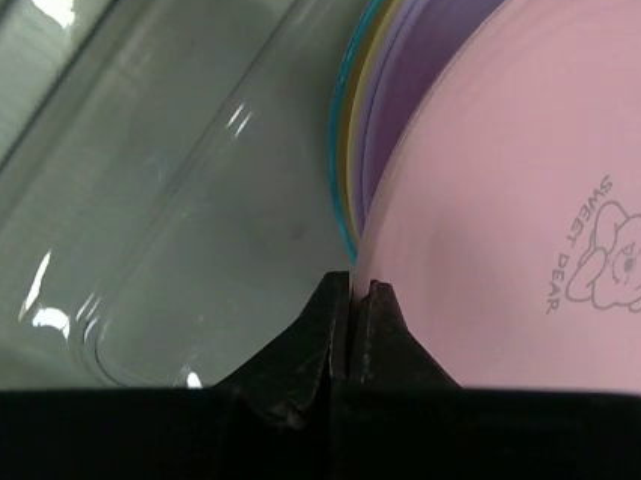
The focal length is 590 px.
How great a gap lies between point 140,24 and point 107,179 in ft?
0.184

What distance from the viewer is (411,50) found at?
187 millimetres

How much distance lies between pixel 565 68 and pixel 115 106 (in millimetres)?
150

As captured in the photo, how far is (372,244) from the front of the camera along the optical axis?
13.9 centimetres

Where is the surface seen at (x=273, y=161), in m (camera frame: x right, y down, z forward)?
(-0.018, -0.030, 0.233)

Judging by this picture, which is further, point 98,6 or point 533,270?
point 98,6

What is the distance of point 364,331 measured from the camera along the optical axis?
0.336 feet

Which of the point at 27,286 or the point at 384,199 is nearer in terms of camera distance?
the point at 384,199

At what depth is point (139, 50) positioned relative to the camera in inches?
8.22

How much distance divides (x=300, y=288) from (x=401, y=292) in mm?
102

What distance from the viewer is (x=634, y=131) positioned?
16.2cm

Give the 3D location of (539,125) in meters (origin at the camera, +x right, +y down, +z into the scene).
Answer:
(0.059, -0.031, 0.154)

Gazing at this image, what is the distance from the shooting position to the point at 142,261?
0.770ft

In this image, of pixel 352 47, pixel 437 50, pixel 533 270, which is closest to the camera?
pixel 533 270

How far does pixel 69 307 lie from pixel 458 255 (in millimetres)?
153

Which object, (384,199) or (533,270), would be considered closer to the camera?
(384,199)

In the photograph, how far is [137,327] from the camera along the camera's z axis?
243mm

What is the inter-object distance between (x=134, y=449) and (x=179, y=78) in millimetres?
198

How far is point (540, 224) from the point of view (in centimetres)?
16.4

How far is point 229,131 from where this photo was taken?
0.225 m

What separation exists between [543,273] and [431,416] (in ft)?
0.490

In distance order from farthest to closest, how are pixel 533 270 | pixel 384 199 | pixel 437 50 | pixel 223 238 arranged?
1. pixel 223 238
2. pixel 437 50
3. pixel 533 270
4. pixel 384 199

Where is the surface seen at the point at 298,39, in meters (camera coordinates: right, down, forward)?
(-0.008, -0.074, 0.219)
